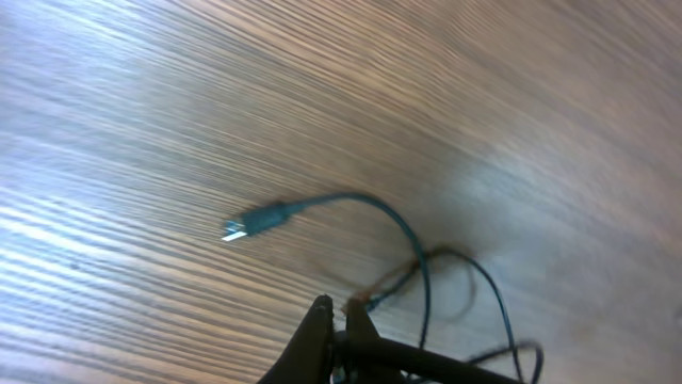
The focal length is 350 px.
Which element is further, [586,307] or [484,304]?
[586,307]

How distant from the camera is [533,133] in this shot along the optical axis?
24.2cm

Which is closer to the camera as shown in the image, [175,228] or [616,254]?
[175,228]

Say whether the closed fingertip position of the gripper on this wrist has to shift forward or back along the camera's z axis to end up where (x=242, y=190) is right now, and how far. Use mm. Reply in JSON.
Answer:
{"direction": "forward", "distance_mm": 114}

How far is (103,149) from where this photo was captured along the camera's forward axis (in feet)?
0.612

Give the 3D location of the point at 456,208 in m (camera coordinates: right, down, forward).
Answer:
(0.081, 0.011, 0.245)

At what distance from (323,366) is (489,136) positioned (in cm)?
21.1

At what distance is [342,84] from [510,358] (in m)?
0.274

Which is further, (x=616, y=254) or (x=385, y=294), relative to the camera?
(x=616, y=254)

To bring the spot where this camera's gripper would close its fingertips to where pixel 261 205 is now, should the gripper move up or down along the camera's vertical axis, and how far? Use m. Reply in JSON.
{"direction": "up", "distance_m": 0.026}

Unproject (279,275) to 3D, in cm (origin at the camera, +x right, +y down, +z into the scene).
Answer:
(-4.1, 5.5, 23.0)

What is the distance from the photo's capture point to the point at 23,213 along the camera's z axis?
7.36 inches

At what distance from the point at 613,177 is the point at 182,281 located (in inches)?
12.78

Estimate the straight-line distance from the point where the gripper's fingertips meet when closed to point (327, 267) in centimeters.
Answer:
14.2

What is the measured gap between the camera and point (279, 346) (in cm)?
24.6

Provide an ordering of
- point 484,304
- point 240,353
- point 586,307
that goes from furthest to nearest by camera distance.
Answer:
point 586,307, point 484,304, point 240,353

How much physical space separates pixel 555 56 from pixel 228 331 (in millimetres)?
287

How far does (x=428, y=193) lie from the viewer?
0.237m

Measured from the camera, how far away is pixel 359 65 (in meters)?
0.203

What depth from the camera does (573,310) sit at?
0.987 ft

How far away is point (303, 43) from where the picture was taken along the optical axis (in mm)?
193

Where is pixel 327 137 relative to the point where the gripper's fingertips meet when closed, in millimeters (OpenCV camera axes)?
(-8, -68, 116)

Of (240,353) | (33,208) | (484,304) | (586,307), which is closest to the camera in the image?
(33,208)

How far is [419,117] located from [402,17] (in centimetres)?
6.0

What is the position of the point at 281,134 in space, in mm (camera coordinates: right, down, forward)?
(-36, -34, 205)

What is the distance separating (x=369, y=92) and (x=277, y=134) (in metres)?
0.061

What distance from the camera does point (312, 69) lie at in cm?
19.8
